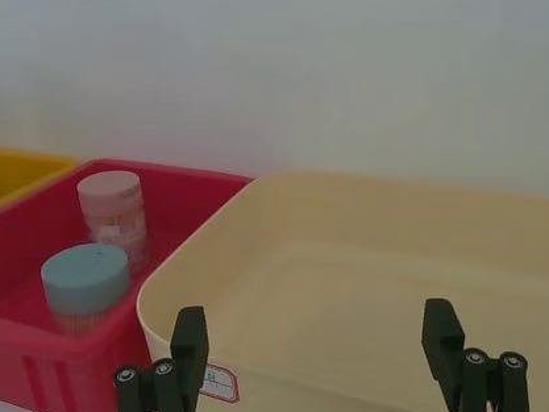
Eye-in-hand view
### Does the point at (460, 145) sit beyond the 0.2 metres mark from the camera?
yes

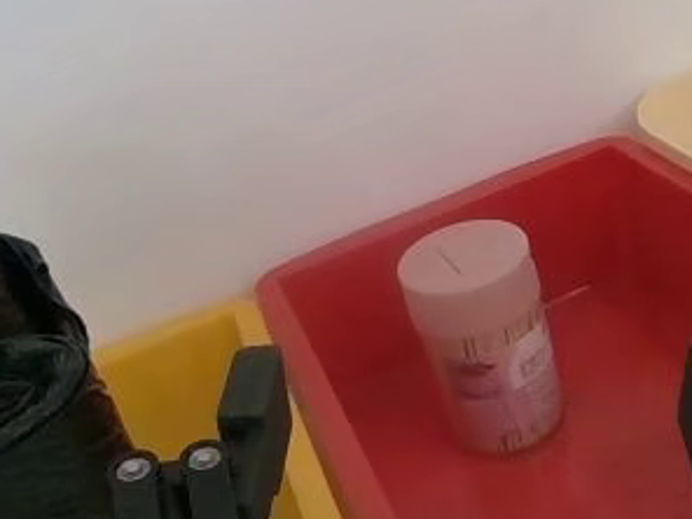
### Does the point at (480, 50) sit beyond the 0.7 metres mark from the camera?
no

